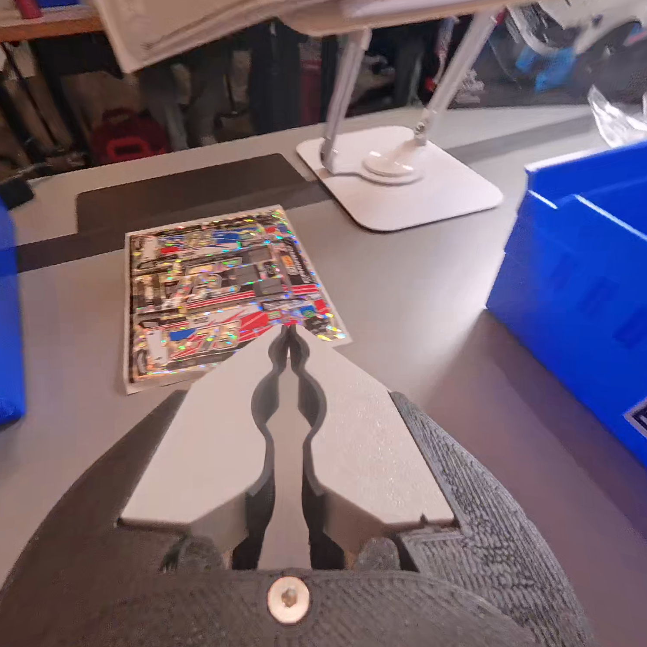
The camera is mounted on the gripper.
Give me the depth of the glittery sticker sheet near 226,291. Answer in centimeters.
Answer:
29.6 cm
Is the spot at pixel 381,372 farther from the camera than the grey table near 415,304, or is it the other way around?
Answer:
the grey table near 415,304
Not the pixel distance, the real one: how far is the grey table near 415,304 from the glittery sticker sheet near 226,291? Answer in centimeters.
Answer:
15.7 cm
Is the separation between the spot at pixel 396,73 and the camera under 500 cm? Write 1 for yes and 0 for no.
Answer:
1
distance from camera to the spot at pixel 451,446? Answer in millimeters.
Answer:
81 mm
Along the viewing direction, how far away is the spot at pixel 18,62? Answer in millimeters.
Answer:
2279 mm
